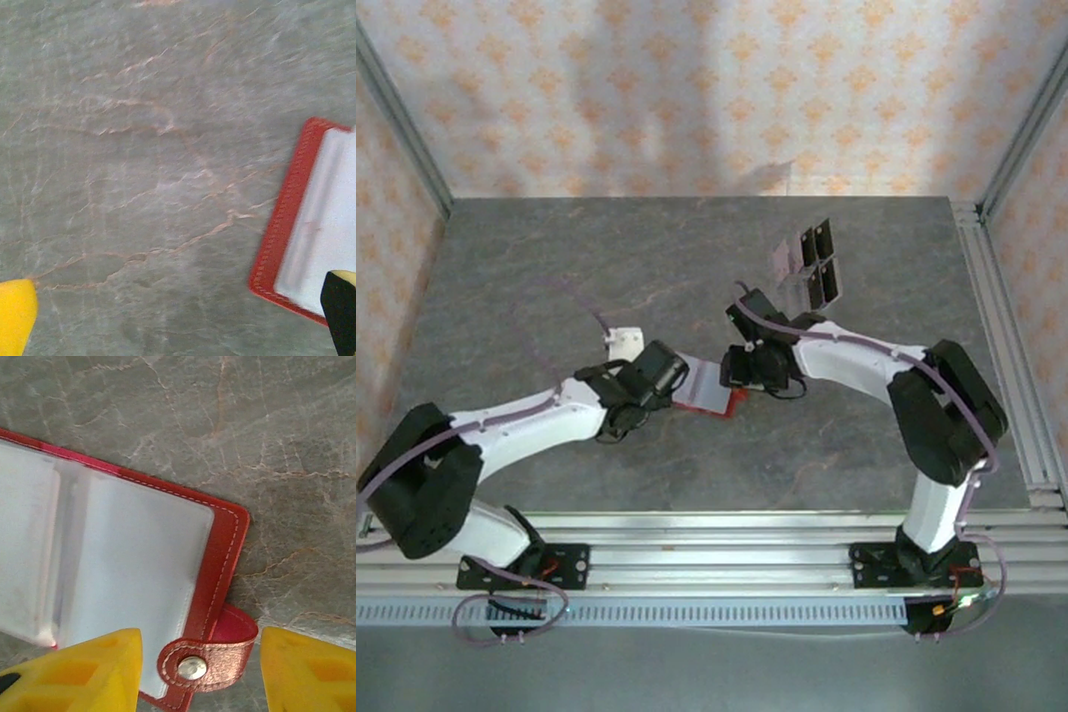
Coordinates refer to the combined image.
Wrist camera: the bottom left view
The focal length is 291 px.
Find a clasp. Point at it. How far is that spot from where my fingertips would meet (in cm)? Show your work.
Where the fingertips would meet: at (200, 640), depth: about 9.3 cm
Clasp: at (195, 668), depth: about 9.6 cm
Forward = object depth - fingertip depth = 9.6 - 9.3 = 0.3 cm
Right of the fingertips: about -0.2 cm
Down from the fingertips: about 1.0 cm
Total distance = sqrt(forward^2 + right^2 + down^2) = sqrt(0.3^2 + (-0.2)^2 + 1.0^2) = 1.1 cm
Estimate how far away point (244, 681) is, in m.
0.126
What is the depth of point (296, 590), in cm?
11.2
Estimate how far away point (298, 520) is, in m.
0.107
